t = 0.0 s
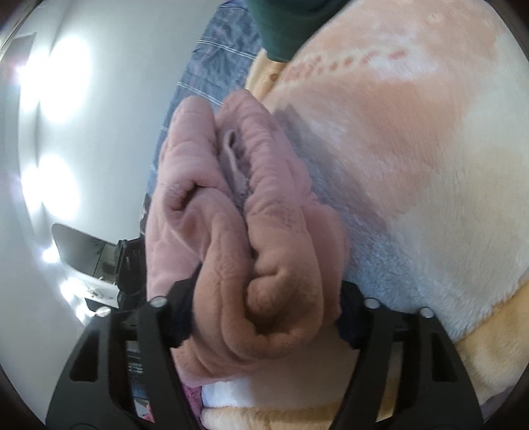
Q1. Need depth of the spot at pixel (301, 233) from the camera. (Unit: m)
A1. 0.08 m

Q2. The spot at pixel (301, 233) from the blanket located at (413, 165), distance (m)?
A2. 0.07 m

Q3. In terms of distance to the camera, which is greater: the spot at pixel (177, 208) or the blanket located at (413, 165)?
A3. the spot at pixel (177, 208)

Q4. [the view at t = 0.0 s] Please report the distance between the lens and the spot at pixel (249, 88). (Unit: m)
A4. 0.60 m

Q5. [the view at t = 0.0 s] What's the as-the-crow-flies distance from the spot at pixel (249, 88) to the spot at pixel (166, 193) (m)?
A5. 0.64 m

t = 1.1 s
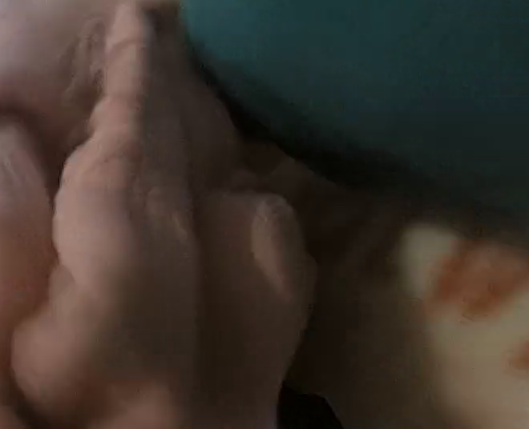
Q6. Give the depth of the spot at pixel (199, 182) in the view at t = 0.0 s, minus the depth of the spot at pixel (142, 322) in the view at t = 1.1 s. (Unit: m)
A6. 0.03 m

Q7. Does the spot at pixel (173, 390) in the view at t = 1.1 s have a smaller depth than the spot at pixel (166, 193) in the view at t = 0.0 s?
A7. yes

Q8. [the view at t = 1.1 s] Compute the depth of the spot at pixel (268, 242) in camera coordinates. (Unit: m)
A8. 0.09 m

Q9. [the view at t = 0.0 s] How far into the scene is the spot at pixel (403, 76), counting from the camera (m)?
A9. 0.08 m

